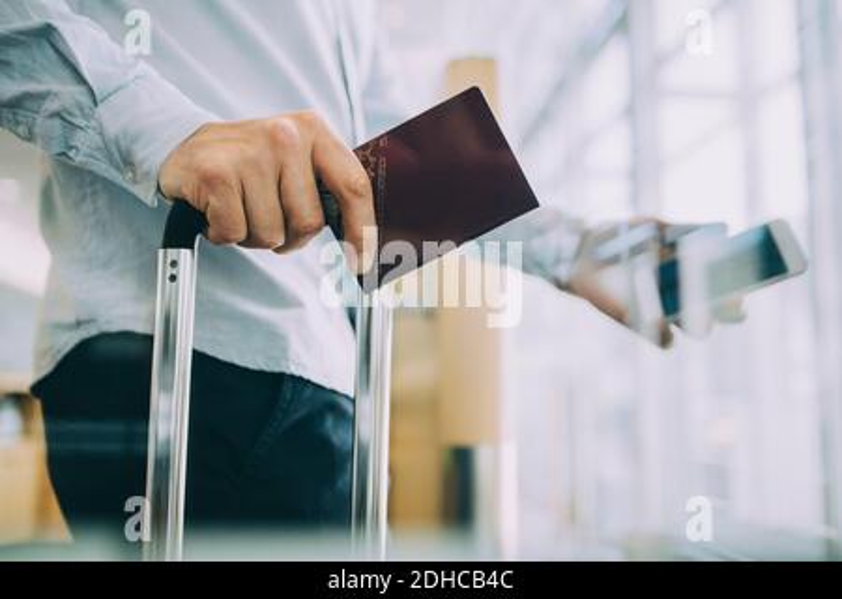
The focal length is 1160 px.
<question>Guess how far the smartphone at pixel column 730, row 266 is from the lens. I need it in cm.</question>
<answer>113.3 cm</answer>
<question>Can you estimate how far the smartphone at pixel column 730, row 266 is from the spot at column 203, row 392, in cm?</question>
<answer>52.9 cm</answer>
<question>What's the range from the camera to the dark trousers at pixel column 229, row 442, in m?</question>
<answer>1.122 m</answer>
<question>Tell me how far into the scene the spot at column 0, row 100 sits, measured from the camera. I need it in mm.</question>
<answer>1024 mm</answer>
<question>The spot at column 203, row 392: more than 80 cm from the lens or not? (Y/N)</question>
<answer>Y</answer>
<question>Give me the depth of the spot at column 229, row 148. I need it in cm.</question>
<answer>90.6 cm</answer>
